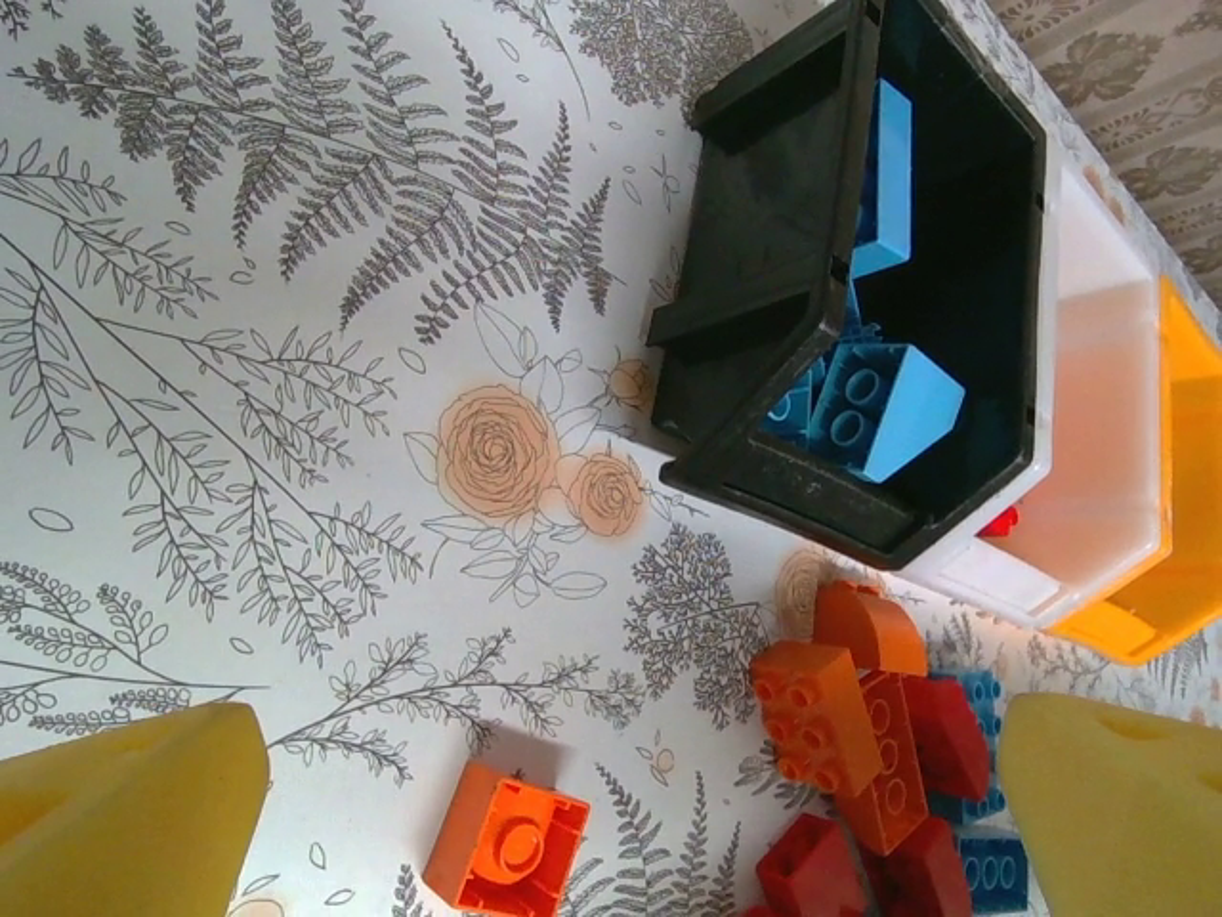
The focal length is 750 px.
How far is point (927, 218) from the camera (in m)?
0.32
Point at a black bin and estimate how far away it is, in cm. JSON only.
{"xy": [783, 125], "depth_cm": 24.1}
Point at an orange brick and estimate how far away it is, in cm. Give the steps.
Pixel: (863, 621)
Edges: (813, 619), (919, 634)
Size in pixels = √((919 - 813)² + (634 - 619)²) = 107 px
True size ≈ 4.1 cm
Depth = focal length × true size / size in pixels = 750 × 4.1 / 107 = 28.7 cm
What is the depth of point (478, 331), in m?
0.22
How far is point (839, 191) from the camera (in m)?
0.20
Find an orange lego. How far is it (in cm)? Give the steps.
Pixel: (510, 835)
Edges: (441, 825), (568, 874)
Size in pixels = √((568 - 441)² + (874 - 825)²) = 136 px
True size ≈ 3.7 cm
Depth = focal length × true size / size in pixels = 750 × 3.7 / 136 = 20.4 cm
